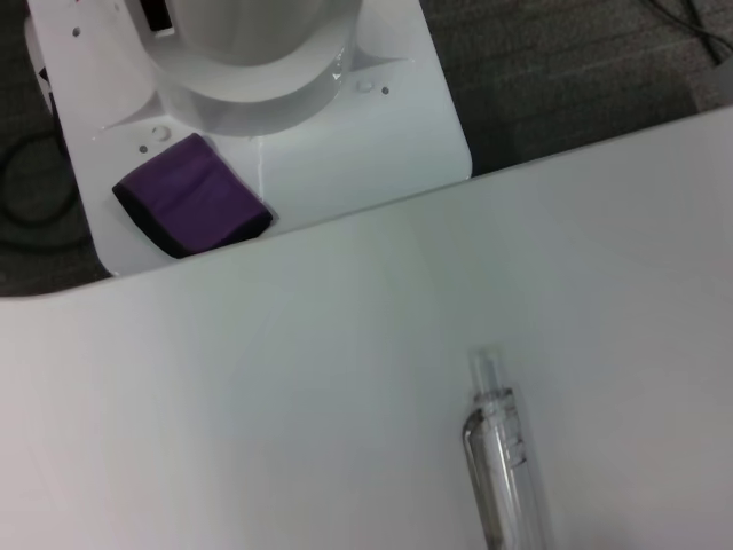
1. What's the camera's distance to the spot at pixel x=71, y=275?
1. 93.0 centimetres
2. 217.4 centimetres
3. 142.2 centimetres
1.
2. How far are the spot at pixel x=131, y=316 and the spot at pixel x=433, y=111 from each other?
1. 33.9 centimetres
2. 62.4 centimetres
2.
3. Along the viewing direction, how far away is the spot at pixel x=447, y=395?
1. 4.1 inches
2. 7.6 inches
2.
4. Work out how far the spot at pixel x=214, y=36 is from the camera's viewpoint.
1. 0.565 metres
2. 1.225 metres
1.
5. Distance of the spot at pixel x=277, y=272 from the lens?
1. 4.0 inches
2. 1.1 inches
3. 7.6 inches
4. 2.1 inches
3.
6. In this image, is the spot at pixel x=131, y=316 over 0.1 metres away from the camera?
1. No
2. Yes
2.
